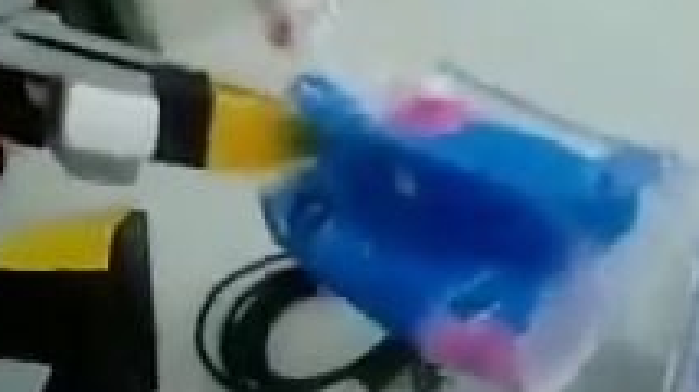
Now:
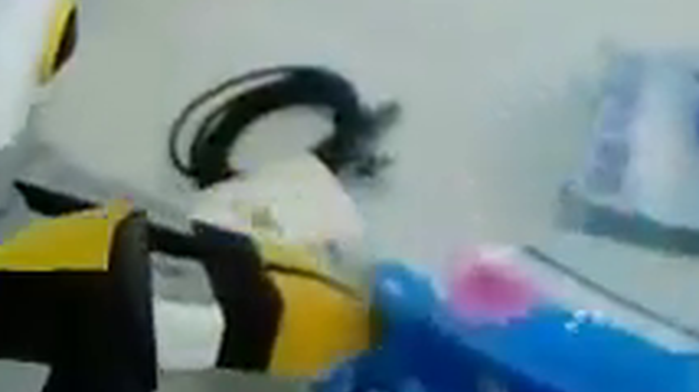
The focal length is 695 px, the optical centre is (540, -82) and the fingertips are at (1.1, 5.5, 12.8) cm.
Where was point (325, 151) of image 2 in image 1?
[373, 363]
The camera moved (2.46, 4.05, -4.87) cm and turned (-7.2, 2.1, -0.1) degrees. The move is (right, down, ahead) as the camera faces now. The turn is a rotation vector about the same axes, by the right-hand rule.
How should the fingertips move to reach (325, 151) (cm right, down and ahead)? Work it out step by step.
Match in image 1: (373, 363)
Lens distortion: too large to triangulate
Depth ≈ 30.8 cm
Right of the camera ≈ -10.3 cm
Down from the camera ≈ 11.2 cm
Offset = (right, down, depth) - fingertips = (-10.3, 11.2, 30.8) - (1.1, 5.5, 12.8) = (-11.4, 5.7, 18.0) cm
Would the fingertips close on that exact spot? no
